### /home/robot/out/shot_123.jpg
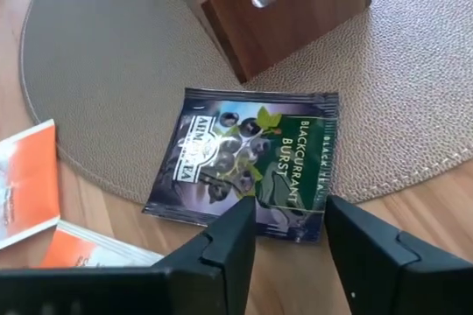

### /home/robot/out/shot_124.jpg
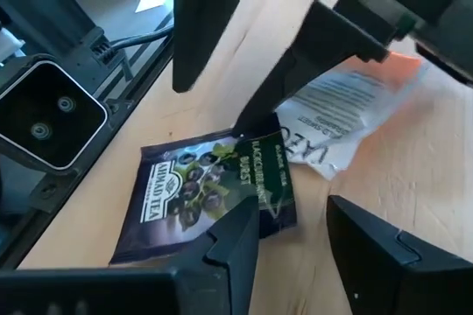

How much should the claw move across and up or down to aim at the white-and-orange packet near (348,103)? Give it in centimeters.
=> 2.7 cm to the right / 3.2 cm up
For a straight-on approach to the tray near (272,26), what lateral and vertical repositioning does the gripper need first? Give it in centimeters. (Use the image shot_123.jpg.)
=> 0.9 cm to the left / 6.7 cm up
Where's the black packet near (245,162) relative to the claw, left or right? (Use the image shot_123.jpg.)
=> left
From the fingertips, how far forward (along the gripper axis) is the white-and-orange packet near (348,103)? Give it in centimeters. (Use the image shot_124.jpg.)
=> 4.0 cm
